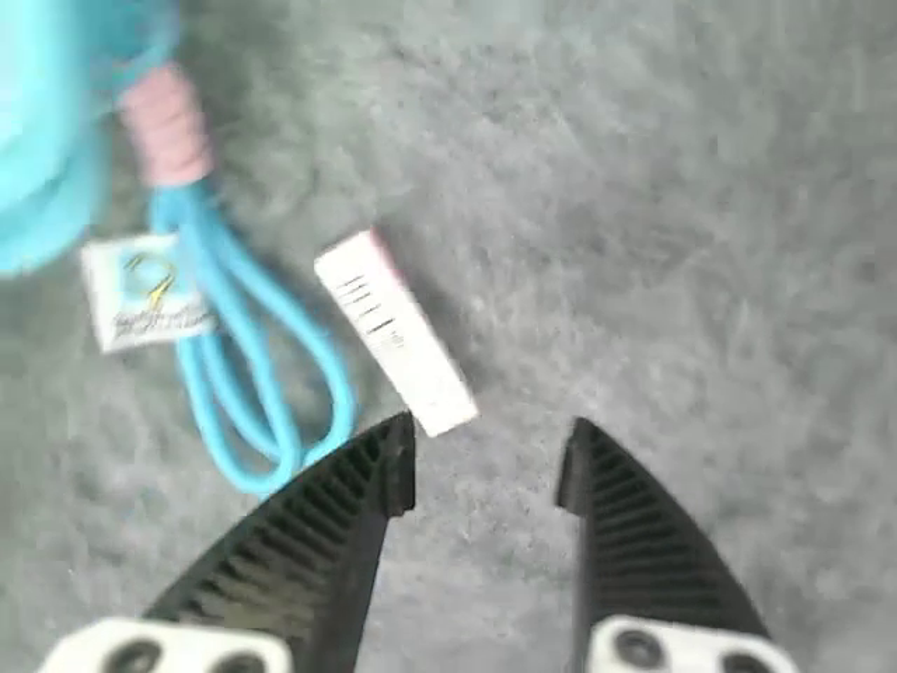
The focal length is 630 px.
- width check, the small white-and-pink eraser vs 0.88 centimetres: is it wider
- yes
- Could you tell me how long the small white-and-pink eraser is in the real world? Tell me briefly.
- Estimated 6.4 centimetres.
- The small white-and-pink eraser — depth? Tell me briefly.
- It's 18.1 centimetres away.
